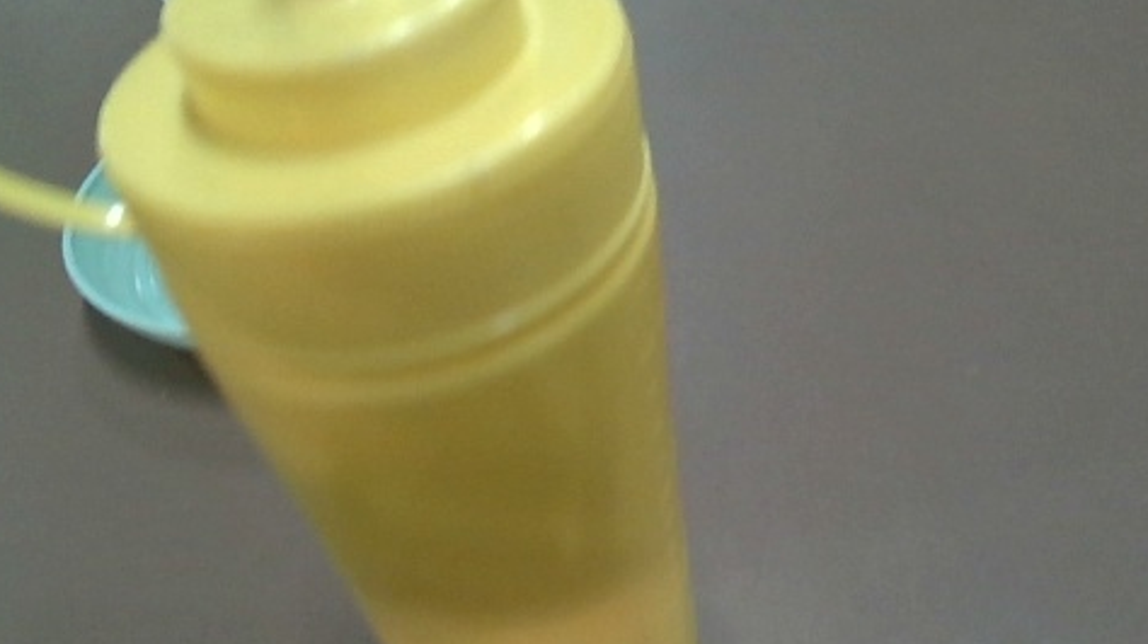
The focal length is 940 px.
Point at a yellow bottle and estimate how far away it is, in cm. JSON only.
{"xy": [379, 163], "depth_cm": 8.7}
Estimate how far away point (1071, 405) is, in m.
0.264
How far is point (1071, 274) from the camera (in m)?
0.300
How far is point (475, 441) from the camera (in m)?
0.109
